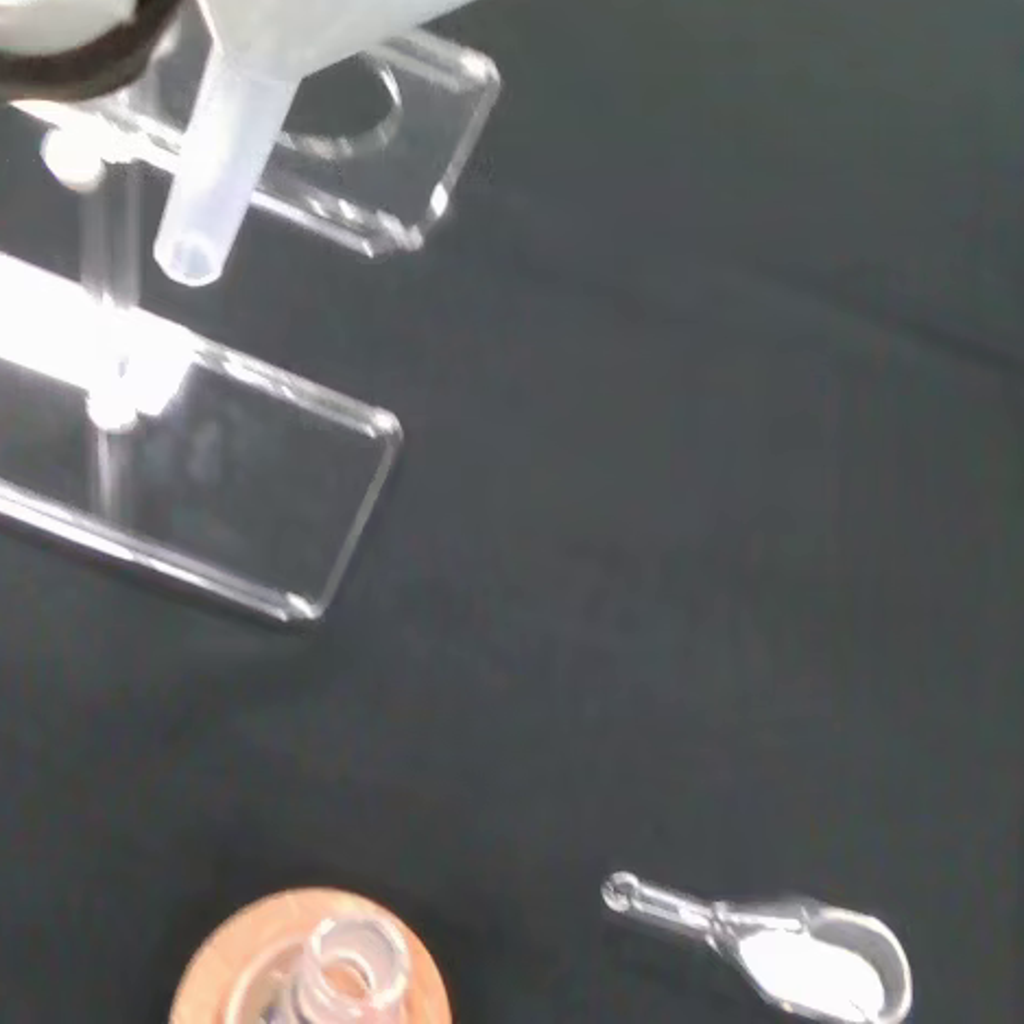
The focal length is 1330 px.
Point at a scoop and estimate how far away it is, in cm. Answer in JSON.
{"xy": [828, 963], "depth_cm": 44.8}
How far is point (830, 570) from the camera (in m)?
0.558
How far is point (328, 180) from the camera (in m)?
0.340
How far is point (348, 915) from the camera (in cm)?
34.0
